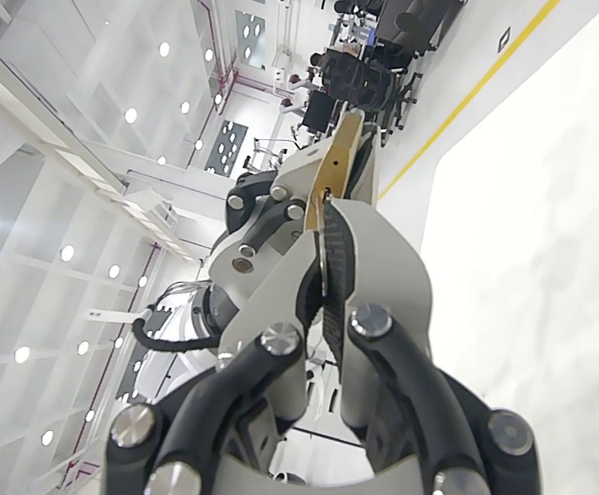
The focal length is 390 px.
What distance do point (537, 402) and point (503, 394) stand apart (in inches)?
1.77

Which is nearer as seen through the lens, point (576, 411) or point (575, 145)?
point (576, 411)

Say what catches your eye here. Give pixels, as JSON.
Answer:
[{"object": "key", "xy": [322, 256]}]

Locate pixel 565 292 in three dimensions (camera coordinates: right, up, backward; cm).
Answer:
(20.8, -3.3, -29.3)

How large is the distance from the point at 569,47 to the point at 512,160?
120mm

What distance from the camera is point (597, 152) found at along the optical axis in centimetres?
29.0

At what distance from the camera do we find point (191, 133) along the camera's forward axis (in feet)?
22.192

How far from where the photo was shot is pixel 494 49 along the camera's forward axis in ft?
7.418

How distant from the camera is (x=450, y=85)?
2.956 m

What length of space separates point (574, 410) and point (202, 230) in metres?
6.459

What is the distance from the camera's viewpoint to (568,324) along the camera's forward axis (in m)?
0.283

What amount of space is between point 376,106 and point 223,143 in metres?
3.432

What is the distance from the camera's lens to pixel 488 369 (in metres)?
0.374

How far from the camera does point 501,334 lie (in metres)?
0.364

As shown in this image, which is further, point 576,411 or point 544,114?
point 544,114

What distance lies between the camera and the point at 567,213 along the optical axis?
0.311m

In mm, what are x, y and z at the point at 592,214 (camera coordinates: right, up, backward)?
(224, 26, -282)
